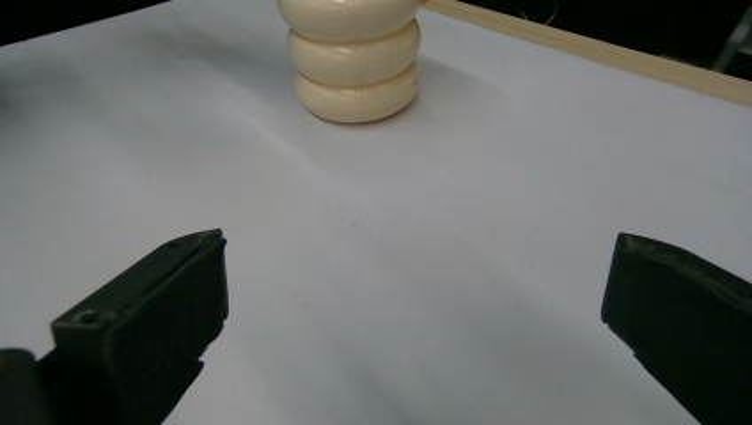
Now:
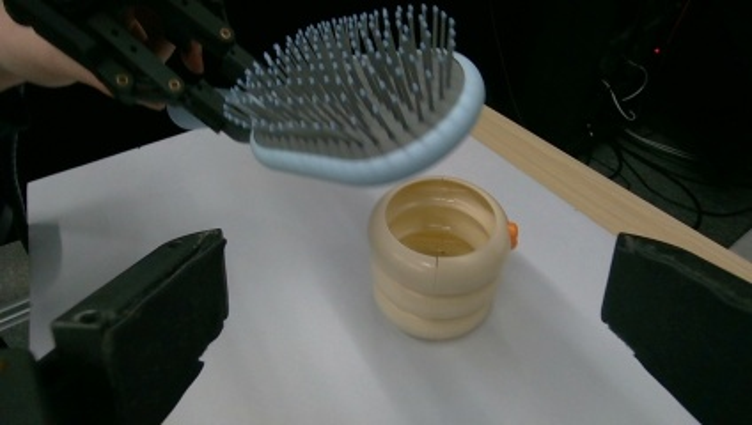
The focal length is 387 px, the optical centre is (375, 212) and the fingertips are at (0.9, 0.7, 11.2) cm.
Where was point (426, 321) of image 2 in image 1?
[351, 92]
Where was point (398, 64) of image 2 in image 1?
out of view
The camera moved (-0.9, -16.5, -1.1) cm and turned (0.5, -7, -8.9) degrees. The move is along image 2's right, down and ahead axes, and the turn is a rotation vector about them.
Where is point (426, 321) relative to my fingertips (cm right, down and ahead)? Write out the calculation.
Match in image 1: (351, 92)
Lens distortion: small
Corrected for the turn = (351, 92) rotated by (-0.5, 7, 8.9) degrees = (417, 97)
Shift in y = 97 - 321 = -224 px
Pixels from centre = 97 - 212 = -115 px
Depth = (focal length × move down - pixels from centre × move ahead) / shift = (387 × (-16.5) - (-115) × (-1.1)) / (-224) = (-6385.5 - 126.5) / (-224) = -6512 / (-224) = 29.1 cm
Right of the camera = (x - centre x) × depth / focal length = (426 - 375) × 29.1 / 387 = 3.8 cm
Down from the camera = (y - centre y) × depth / focal length = (321 - 212) × 29.1 / 387 = 8.2 cm
From the fingertips = (right, down, depth) - fingertips = (3.8, 8.2, 29.1) - (0.9, 0.7, 11.2) = (2.9, 7.5, 17.9) cm
Between the fingers? no
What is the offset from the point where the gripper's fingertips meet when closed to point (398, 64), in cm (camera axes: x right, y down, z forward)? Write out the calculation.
Match in image 1: out of view, so can't triangulate
Depth ≈ 14.5 cm
Right of the camera = (x - centre x) × depth / focal length = (398 - 375) × 14.5 / 387 = 0.9 cm
Down from the camera = (y - centre y) × depth / focal length = (64 - 212) × 14.5 / 387 = -5.5 cm
From the fingertips = (right, down, depth) - fingertips = (0.9, -5.5, 14.5) - (0.9, 0.7, 11.2) = (0.0, -6.2, 3.3) cm
Between the fingers? no
